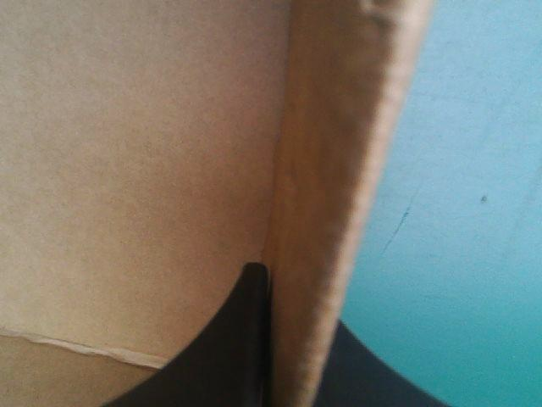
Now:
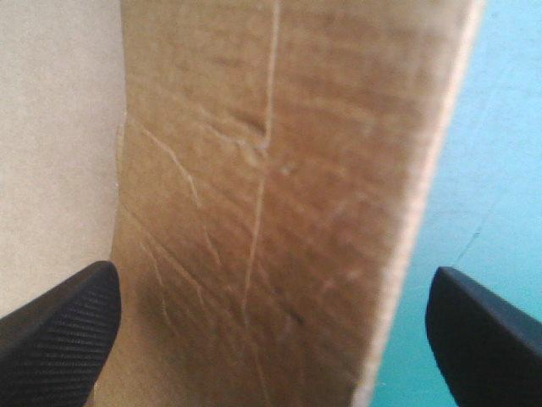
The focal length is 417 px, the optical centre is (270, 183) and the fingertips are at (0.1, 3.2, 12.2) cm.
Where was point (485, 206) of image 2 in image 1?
[412, 191]
